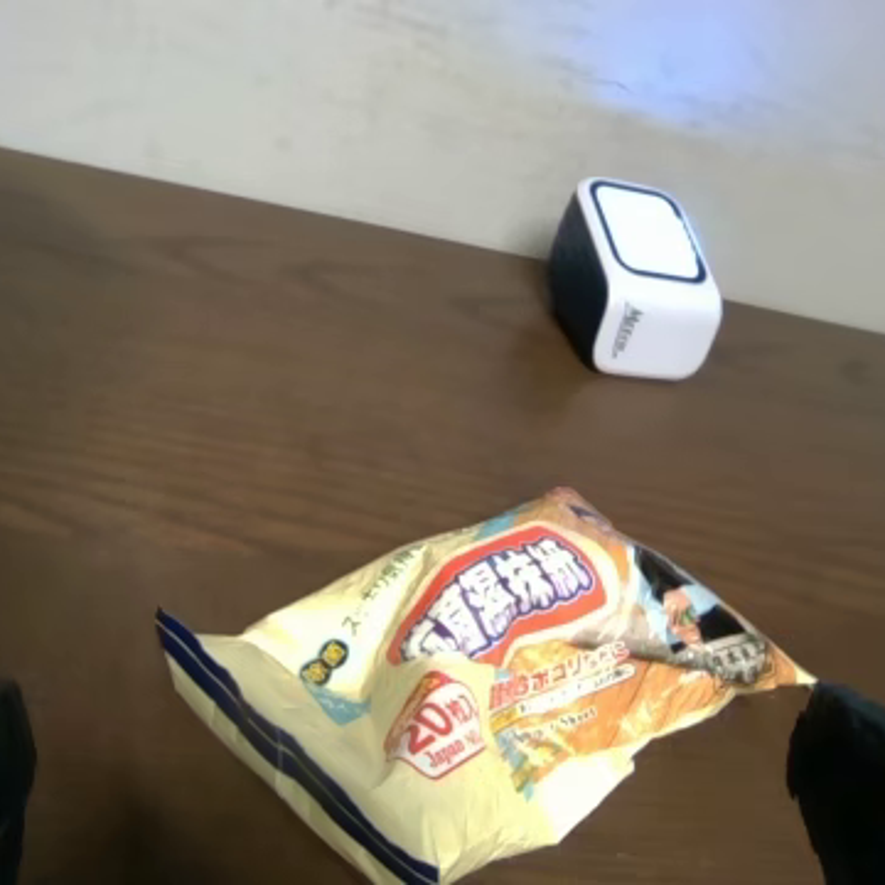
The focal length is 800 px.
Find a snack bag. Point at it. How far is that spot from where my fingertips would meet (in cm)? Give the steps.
Where the fingertips would meet: at (398, 727), depth: about 9.5 cm
Snack bag: at (431, 758), depth: about 22.4 cm
Ahead = object depth - fingertip depth = 22.4 - 9.5 = 12.9 cm
Right of the fingertips: about 0.8 cm
Down from the fingertips: about 5.4 cm
Total distance = sqrt(ahead^2 + right^2 + down^2) = sqrt(12.9^2 + 0.8^2 + 5.4^2) = 14.0 cm
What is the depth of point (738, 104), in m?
0.58
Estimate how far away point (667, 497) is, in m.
0.43
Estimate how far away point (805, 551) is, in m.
0.43
